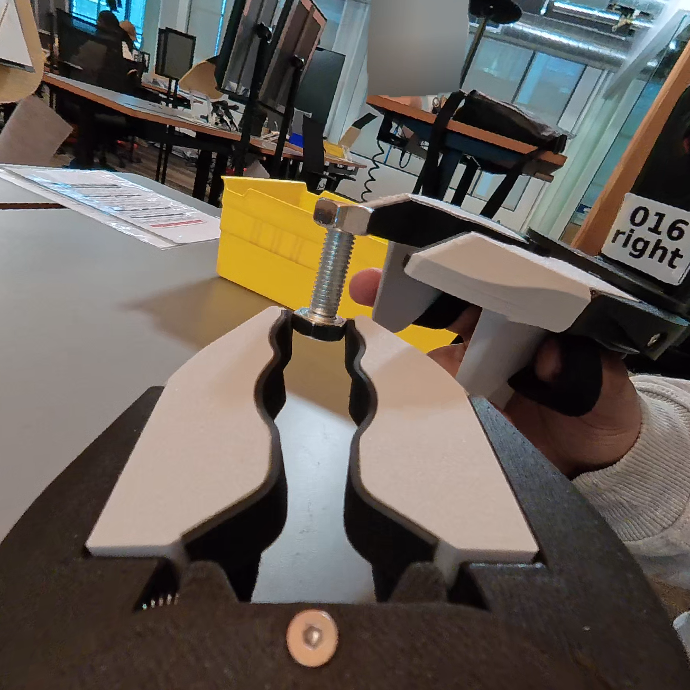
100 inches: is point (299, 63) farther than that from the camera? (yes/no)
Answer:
No
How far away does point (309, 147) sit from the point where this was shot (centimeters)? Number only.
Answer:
343.1
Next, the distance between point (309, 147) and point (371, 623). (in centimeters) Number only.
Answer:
376.3
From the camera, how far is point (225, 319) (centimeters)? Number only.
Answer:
38.0
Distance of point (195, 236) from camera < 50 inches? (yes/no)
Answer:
Yes
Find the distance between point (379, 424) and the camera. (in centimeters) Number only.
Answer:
8.6
